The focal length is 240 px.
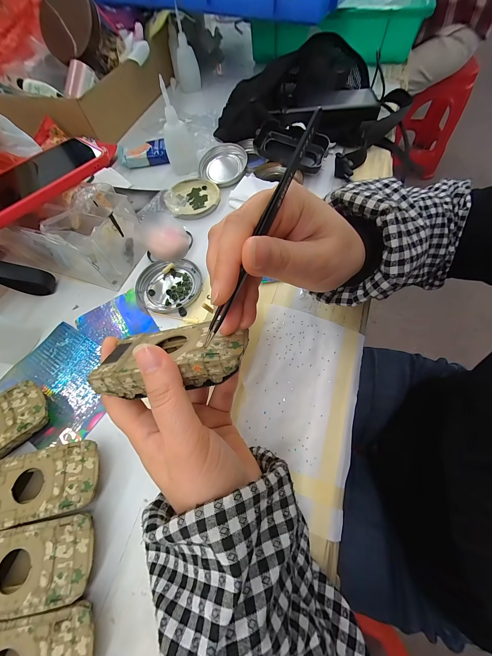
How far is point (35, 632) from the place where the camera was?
0.155 metres

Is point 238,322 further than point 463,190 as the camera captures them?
No

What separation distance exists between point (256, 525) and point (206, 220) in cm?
34.5

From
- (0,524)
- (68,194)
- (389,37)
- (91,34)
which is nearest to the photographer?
(0,524)

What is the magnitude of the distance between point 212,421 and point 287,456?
8.1 cm

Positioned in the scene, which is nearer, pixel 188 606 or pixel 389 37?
pixel 188 606

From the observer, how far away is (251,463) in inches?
6.62

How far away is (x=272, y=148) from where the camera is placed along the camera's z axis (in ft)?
1.247

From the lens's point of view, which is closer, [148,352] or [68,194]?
[148,352]

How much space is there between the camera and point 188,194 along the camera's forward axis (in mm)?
379

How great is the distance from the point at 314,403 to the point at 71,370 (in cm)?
25.9

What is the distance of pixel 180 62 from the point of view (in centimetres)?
51.4

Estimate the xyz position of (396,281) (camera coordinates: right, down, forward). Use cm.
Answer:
(11.5, -3.5, 18.1)

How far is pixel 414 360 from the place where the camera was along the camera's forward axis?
42.8 cm

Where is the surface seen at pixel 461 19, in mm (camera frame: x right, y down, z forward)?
(964, -1379, 1073)

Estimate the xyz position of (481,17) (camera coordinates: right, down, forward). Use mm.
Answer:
(988, -1300, 1005)

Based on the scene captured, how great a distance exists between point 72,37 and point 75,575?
69.2 centimetres

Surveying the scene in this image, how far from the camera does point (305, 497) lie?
0.194 metres

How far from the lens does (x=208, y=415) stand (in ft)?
0.593

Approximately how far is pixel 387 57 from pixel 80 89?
2.027ft

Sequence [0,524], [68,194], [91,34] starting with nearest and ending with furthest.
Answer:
[0,524] → [68,194] → [91,34]

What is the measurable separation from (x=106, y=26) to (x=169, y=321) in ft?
1.770

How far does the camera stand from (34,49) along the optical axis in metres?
0.454
